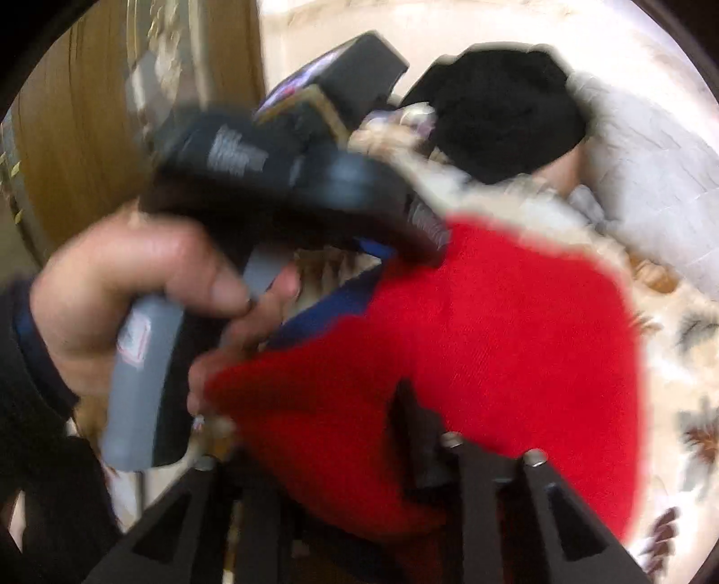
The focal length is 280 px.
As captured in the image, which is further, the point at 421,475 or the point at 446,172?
the point at 446,172

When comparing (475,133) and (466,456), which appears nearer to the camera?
(466,456)

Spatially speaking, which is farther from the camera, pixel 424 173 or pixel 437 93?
pixel 437 93

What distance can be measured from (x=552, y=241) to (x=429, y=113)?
1.512 feet

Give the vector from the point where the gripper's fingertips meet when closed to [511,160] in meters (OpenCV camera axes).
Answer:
(0.252, -0.304, 0.238)

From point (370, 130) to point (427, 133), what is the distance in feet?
0.395

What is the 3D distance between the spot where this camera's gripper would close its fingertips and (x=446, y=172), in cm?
40.9

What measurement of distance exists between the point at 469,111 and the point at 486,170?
0.437ft

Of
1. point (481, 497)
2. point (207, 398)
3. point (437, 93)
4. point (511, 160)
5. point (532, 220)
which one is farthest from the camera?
point (437, 93)

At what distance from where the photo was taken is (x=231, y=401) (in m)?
0.081

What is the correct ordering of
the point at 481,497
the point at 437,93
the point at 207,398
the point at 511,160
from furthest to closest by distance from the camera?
the point at 437,93, the point at 511,160, the point at 207,398, the point at 481,497

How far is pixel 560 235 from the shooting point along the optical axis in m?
0.296

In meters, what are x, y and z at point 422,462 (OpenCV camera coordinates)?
(0.017, 0.041, 0.069)

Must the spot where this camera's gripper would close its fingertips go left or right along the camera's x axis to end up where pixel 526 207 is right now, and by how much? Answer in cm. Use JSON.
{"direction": "right", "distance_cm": 24.3}

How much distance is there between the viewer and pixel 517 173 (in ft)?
1.238

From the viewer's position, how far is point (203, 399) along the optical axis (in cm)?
7.7

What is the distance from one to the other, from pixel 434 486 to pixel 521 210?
0.397m

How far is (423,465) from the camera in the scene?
0.225 feet

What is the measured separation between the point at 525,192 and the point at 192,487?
0.523m

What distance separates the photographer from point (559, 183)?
0.376 metres

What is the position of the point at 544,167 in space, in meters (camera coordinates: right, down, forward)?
(0.331, -0.272, 0.369)

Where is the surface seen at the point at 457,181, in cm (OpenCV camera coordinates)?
(15.0, -21.5, 38.7)

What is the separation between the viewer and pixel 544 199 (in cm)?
36.9

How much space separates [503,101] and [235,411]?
23.36 inches

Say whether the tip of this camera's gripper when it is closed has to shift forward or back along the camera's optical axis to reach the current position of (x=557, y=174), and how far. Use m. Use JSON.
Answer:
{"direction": "forward", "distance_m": 0.243}

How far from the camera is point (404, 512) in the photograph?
66mm

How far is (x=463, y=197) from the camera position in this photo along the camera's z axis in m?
0.349
